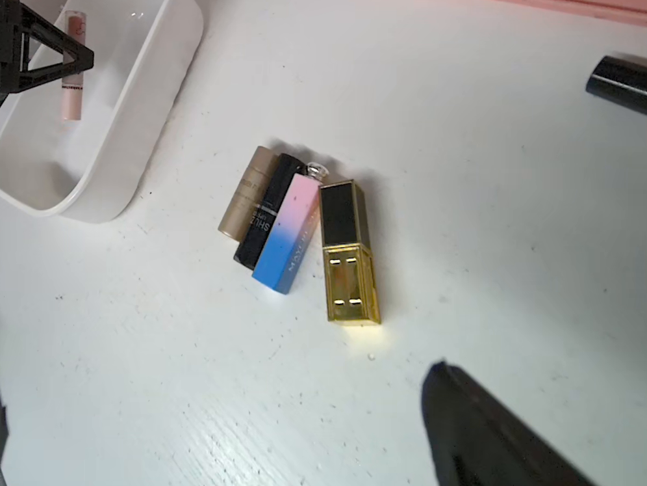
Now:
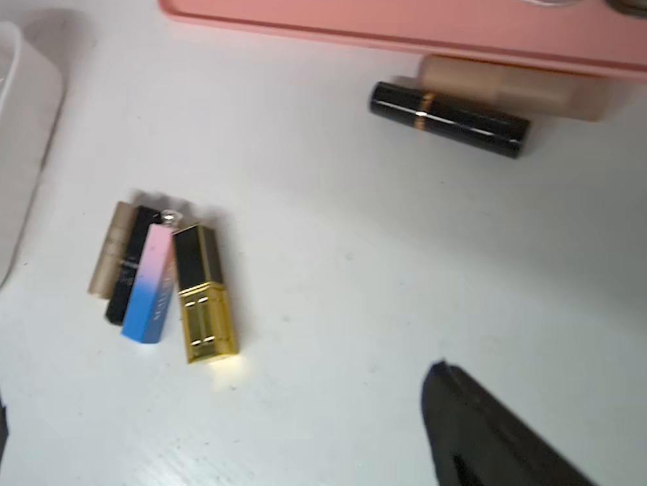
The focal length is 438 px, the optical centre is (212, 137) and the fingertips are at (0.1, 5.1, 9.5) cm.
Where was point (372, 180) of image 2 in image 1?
[580, 168]
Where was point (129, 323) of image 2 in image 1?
[262, 268]
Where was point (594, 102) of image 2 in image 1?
out of view
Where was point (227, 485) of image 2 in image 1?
[354, 453]
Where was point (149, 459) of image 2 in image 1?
[267, 406]
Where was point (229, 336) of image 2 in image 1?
[373, 304]
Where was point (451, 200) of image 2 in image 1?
out of view
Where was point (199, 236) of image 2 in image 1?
[351, 194]
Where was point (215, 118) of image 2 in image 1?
[377, 76]
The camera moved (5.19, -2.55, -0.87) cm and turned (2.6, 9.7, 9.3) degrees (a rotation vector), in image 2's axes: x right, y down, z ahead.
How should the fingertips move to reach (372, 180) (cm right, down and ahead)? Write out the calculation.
Same point in image 1: (580, 168)
Lens distortion: small
With the camera's turn undone = (580, 168) rotated by (-2.6, -9.7, -9.3) degrees = (470, 136)
Shift in x = 470 - 372 = 98 px
Pixels from centre = 470 - 212 = 258 px
Depth = (focal length * move right - pixels from centre * move ahead) / shift = (438 * 5.19 - 258 * (-0.87)) / 98 = (2273.22 - (-224.46)) / 98 = 2497.68 / 98 = 25.5 cm
Right of the camera ≈ 9.3 cm
Down from the camera ≈ 2.3 cm
Offset = (right, down, depth) - fingertips = (9.3, 2.3, 25.5) - (0.1, 5.1, 9.5) = (9.2, -2.8, 16.0) cm
Would closing now pinch that exact spot? no
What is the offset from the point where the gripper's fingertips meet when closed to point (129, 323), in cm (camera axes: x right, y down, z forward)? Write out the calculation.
Same point in image 1: (262, 268)
Lens distortion: small
With the camera's turn undone = (262, 268) rotated by (-2.6, -9.7, -9.3) degrees = (210, 285)
Shift in x = 210 - 129 = 81 px
Pixels from centre = 210 - 212 = -2 px
Depth = (focal length * move right - pixels from centre * move ahead) / shift = (438 * 5.19 - (-2) * (-0.87)) / 81 = (2273.22 - 1.74) / 81 = 2271.48 / 81 = 28.0 cm
Right of the camera ≈ -5.3 cm
Down from the camera ≈ 11.0 cm
Offset = (right, down, depth) - fingertips = (-5.3, 11.0, 28.0) - (0.1, 5.1, 9.5) = (-5.4, 5.9, 18.5) cm
Would closing now pinch that exact spot? no
